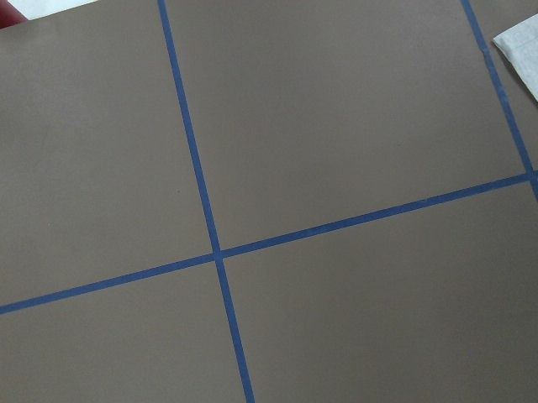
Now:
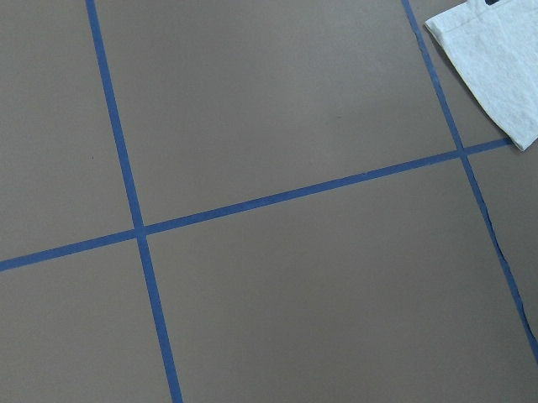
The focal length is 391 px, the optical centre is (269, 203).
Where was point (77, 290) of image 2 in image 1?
[166, 306]
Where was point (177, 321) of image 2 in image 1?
[251, 336]
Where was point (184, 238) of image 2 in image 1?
[256, 262]
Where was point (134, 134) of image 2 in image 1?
[210, 165]
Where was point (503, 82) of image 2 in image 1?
out of view
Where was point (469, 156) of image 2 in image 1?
out of view
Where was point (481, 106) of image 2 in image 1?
out of view
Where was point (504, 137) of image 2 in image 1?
out of view
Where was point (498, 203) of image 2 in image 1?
out of view
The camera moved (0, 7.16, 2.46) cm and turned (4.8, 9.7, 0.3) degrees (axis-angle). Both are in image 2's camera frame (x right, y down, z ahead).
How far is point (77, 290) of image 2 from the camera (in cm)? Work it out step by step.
In image 1: (166, 306)
Lens distortion: small
With the camera's turn undone = (166, 306) rotated by (-4.8, -9.7, -0.3) degrees = (88, 351)
Parallax in y = 351 - 290 = 61 px
Pixels from centre = 351 - 203 = 148 px
Depth = (focal length · move down - pixels from centre · move ahead) / parallax = (391 · 7.16 - 148 · 2.46) / 61 = (2799.56 - 364.08) / 61 = 2435.48 / 61 = 39.9 cm
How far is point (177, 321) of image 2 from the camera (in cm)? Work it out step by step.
In image 1: (251, 336)
Lens distortion: small
With the camera's turn undone = (251, 336) rotated by (-4.8, -9.7, -0.3) degrees = (183, 378)
Parallax in y = 378 - 321 = 57 px
Pixels from centre = 378 - 203 = 175 px
Depth = (focal length · move down - pixels from centre · move ahead) / parallax = (391 · 7.16 - 175 · 2.46) / 57 = (2799.56 - 430.5) / 57 = 2369.06 / 57 = 41.6 cm
